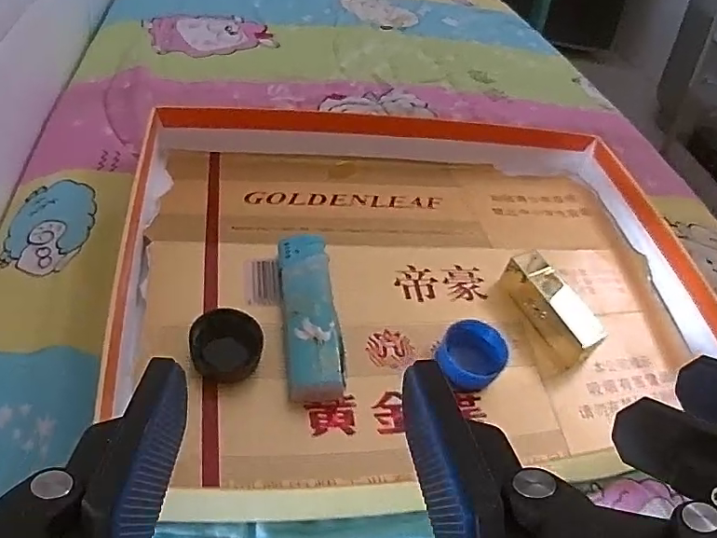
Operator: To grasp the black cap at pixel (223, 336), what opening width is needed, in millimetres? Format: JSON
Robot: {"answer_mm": 30}
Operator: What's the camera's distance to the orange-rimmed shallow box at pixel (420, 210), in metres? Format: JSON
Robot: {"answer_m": 0.324}
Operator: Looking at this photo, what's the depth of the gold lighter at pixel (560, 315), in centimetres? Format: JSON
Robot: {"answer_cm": 24.8}
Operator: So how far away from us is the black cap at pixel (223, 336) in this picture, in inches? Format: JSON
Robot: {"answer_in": 9.2}
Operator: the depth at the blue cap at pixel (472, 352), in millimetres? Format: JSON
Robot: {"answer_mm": 243}
